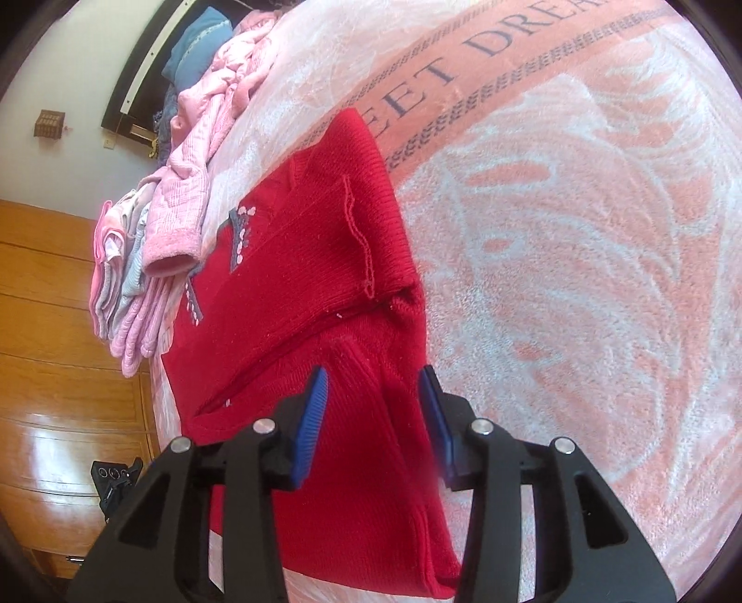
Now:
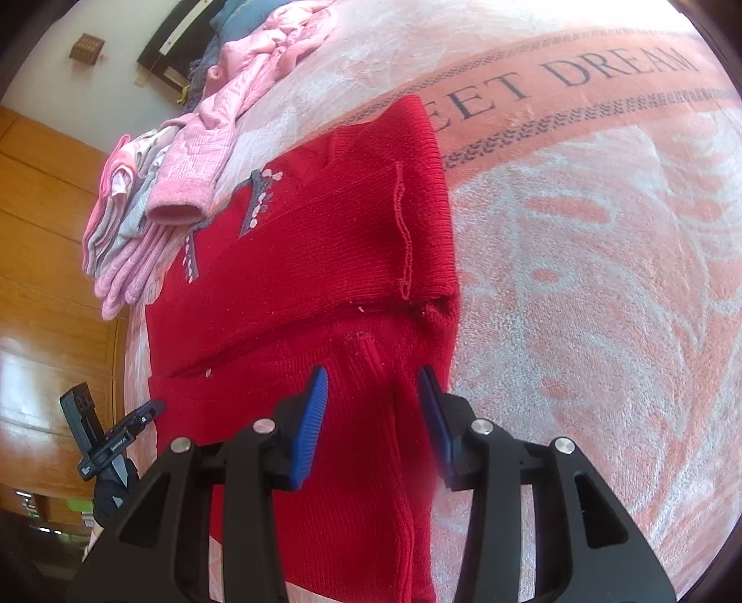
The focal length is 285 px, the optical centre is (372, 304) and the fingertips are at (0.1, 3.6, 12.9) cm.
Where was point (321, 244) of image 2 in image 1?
[296, 265]
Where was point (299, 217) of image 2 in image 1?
[274, 245]
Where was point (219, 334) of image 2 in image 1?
[229, 365]
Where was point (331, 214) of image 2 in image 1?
[299, 237]
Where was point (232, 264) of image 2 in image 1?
[228, 300]
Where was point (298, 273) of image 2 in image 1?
[282, 295]
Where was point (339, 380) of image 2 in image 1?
[334, 382]
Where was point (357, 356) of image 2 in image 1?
[343, 357]
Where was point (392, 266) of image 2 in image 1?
[356, 271]
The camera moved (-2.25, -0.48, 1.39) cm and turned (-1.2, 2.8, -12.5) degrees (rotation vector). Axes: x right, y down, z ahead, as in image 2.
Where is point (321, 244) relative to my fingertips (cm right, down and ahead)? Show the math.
Same point in image 1: (296, 265)
Lens distortion: small
With the camera's turn undone = (296, 265) rotated by (1.2, -2.8, 12.5) degrees = (292, 241)
Shift in x = 292 - 321 = -29 px
Pixels from centre = 292 - 372 = -80 px
Depth = (focal length × move right - pixels from centre × move ahead) / shift = (285 × (-2.25) - (-80) × 1.39) / (-29) = (-641.25 - (-111.2)) / (-29) = -530.05 / (-29) = 18.3 cm
Right of the camera ≈ -3.4 cm
Down from the camera ≈ -4.0 cm
From the fingertips = (right, down, depth) - fingertips = (-3.4, -4.0, 18.3) - (0.1, 3.6, 12.9) = (-3.5, -7.6, 5.4) cm
Between the fingers? no
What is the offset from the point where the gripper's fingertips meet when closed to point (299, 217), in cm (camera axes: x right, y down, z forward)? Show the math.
Same point in image 1: (274, 245)
Lens distortion: small
With the camera's turn undone = (274, 245) rotated by (1.2, -2.8, 12.5) degrees = (274, 216)
Shift in x = 274 - 299 = -25 px
Pixels from centre = 274 - 372 = -98 px
Depth = (focal length × move right - pixels from centre × move ahead) / shift = (285 × (-2.25) - (-98) × 1.39) / (-25) = (-641.25 - (-136.22)) / (-25) = -505.03 / (-25) = 20.2 cm
Right of the camera ≈ -5.5 cm
Down from the camera ≈ -6.5 cm
From the fingertips = (right, down, depth) - fingertips = (-5.5, -6.5, 20.2) - (0.1, 3.6, 12.9) = (-5.6, -10.1, 7.3) cm
Between the fingers? no
